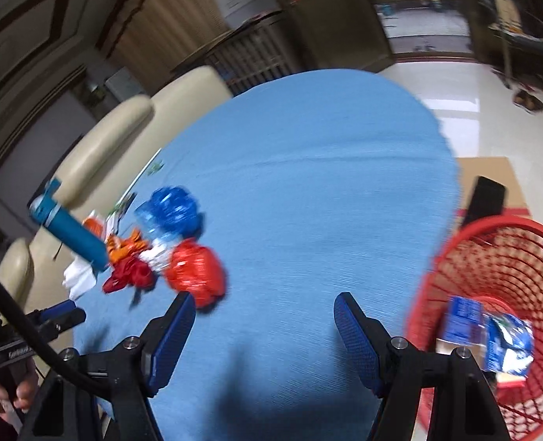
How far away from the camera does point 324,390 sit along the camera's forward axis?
129 millimetres

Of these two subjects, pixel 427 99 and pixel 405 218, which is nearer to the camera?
pixel 405 218

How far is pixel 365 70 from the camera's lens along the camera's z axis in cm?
168.8

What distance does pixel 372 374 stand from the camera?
2.47 inches

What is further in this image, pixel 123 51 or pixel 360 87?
pixel 123 51

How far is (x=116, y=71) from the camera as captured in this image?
3.203m

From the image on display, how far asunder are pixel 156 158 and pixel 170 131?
15.4 centimetres

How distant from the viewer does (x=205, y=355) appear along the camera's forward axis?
0.614ft

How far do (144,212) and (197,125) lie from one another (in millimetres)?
561

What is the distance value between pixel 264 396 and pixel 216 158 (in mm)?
411

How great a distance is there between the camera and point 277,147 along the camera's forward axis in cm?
35.9

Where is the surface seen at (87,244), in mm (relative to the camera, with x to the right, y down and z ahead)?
(-367, 44, 377)

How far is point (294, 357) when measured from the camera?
0.506 ft

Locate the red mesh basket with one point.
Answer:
(513,306)

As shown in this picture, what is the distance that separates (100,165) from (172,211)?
1.981ft

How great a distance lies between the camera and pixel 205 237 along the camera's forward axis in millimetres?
299

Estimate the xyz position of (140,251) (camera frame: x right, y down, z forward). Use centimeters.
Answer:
(-20.2, 4.7, 33.1)

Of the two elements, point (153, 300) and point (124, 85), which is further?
point (124, 85)
